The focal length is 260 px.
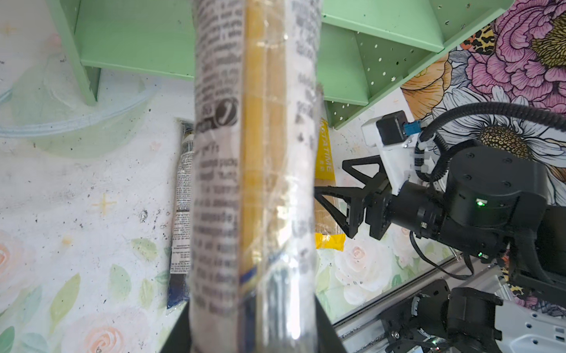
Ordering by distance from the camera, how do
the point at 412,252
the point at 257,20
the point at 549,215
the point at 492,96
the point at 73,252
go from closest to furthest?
the point at 257,20 → the point at 549,215 → the point at 73,252 → the point at 412,252 → the point at 492,96

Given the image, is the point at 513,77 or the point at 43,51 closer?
the point at 43,51

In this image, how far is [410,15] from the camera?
1.256 feet

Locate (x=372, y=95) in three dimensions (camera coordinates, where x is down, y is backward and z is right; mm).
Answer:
(-151, -528, 173)

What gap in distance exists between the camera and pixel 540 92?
2.052ft

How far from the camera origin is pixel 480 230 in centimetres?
31.0

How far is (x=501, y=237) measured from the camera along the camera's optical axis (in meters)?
0.310

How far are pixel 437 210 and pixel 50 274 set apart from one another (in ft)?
1.641

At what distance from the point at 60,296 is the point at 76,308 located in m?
0.027

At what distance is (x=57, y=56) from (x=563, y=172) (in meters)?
1.019

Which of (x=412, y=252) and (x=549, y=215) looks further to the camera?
(x=412, y=252)

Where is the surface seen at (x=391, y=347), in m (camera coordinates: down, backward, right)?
(0.289, -0.548, 0.193)

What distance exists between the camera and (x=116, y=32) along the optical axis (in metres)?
0.327

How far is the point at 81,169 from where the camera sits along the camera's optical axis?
1.237 feet

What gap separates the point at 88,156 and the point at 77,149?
1.8 cm

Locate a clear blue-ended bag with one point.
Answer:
[252,123]

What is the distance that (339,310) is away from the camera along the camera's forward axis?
1.731 feet

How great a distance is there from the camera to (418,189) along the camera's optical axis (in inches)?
13.86
